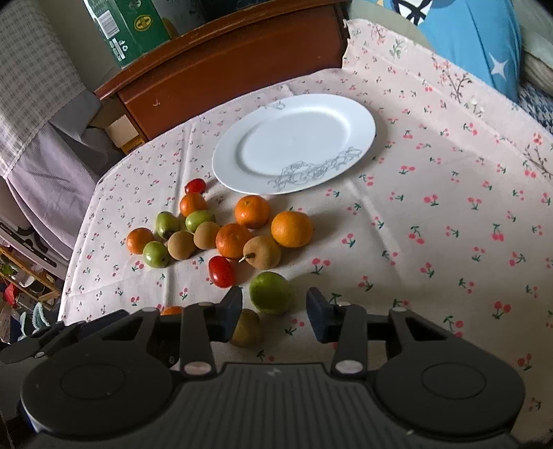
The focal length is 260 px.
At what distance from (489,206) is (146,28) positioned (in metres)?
0.52

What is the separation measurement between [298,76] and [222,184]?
0.29 metres

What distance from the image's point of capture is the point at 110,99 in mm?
662

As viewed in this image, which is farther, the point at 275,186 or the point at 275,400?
the point at 275,186

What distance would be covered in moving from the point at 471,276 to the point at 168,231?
28.5 centimetres

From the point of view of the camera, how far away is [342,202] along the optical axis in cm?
22.7

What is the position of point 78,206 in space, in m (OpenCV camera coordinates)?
(-0.544, -0.073, 0.564)

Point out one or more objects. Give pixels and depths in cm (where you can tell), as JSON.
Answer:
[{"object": "green carton", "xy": [127, 27]}, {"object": "green fruit", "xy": [271, 292], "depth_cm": 16.7}, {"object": "empty white plate", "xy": [221, 165], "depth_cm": 30.3}, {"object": "brown fruit", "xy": [247, 327], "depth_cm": 16.4}]

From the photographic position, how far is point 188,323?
7.9 centimetres

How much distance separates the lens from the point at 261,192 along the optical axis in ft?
0.82

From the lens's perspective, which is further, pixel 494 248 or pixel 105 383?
pixel 494 248

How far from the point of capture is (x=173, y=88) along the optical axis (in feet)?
1.30

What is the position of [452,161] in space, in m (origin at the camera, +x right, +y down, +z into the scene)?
(0.182, -0.072, 0.207)

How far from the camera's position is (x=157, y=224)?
10.48 inches

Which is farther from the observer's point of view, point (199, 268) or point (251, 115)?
point (251, 115)

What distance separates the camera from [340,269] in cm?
18.9

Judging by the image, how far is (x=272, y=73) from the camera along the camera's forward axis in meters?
0.41

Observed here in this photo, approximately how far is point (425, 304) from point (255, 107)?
38.7 centimetres
